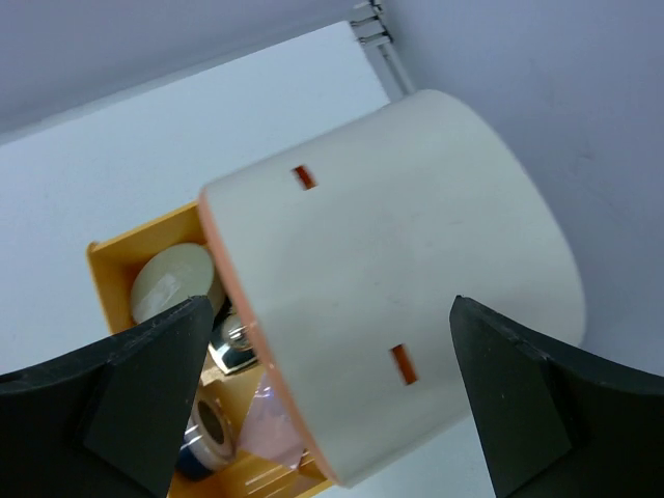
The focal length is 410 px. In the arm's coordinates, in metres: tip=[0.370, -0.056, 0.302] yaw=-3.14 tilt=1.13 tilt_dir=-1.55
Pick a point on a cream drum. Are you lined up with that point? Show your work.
Cream drum: pixel (415, 239)
Going straight down, the gripper lands at: (333, 318)
Gap right in the image ≈ 0.041 m
Gap up in the image ≈ 0.039 m
Image right, in the arm's axes = (cos(yaw), sin(yaw)) = (cos(-3.14), sin(-3.14)) = (-1.000, -0.002)
Image up, in the arm's axes = (-sin(yaw), cos(yaw)) = (0.002, -1.000)
Move = gap right × image right + gap up × image up = 0.041 × (-1.000, -0.002) + 0.039 × (0.002, -1.000) = (-0.041, -0.039) m
Target = tip + move = (0.370, -0.056) + (-0.041, -0.039) = (0.329, -0.095) m
Distance to move = √((-0.041)² + (-0.039)²) = 0.057 m
Lined up (within 0.02 m)? 0.057 ≥ 0.02, so no
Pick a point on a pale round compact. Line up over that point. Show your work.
Pale round compact: pixel (171, 280)
Going straight down, the gripper lands at: (333, 318)
Gap right in the image ≈ -0.131 m
Gap up in the image ≈ 0.041 m
Image right, in the arm's axes = (cos(yaw), sin(yaw)) = (cos(-3.14), sin(-3.14)) = (-1.000, -0.002)
Image up, in the arm's axes = (-sin(yaw), cos(yaw)) = (0.002, -1.000)
Move = gap right × image right + gap up × image up = -0.131 × (-1.000, -0.002) + 0.041 × (0.002, -1.000) = (0.131, -0.041) m
Target = tip + move = (0.370, -0.056) + (0.131, -0.041) = (0.501, -0.097) m
Distance to move = √(0.131² + (-0.041)²) = 0.137 m
Lined up to begin with (within 0.02 m)? 0.137 ≥ 0.02, so no
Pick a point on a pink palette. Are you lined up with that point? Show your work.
Pink palette: pixel (272, 434)
Going straight down, the gripper lands at: (333, 318)
Gap right in the image ≈ -0.053 m
Gap up in the image ≈ -0.075 m
Image right, in the arm's axes = (cos(yaw), sin(yaw)) = (cos(-3.14), sin(-3.14)) = (-1.000, -0.002)
Image up, in the arm's axes = (-sin(yaw), cos(yaw)) = (0.002, -1.000)
Move = gap right × image right + gap up × image up = -0.053 × (-1.000, -0.002) + (-0.075) × (0.002, -1.000) = (0.053, 0.075) m
Target = tip + move = (0.370, -0.056) + (0.053, 0.075) = (0.423, 0.019) m
Distance to move = √(0.053² + 0.075²) = 0.092 m
Lined up (within 0.02 m)? 0.092 ≥ 0.02, so no
